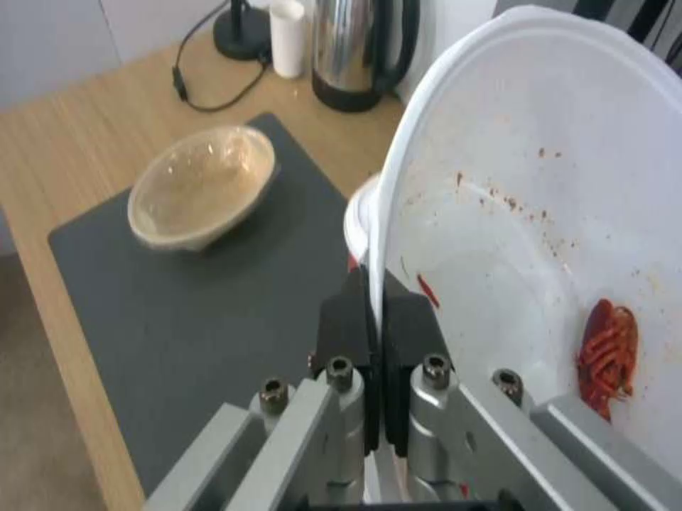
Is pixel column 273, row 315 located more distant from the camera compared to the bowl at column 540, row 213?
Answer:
Yes
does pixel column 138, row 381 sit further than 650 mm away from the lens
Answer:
No
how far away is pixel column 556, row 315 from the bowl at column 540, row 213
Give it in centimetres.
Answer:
That's roughly 4.4 cm.
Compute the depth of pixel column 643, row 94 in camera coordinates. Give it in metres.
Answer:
About 0.166 m.
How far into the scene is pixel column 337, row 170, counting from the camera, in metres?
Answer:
0.624 m.
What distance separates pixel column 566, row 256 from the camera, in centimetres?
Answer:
19.7 cm.
